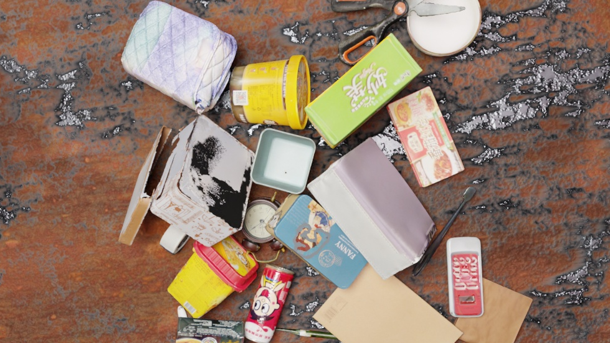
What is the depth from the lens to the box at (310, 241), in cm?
95.4
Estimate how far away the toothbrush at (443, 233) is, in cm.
97.7
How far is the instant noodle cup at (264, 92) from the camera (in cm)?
94.4
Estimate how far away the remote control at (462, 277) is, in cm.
96.7
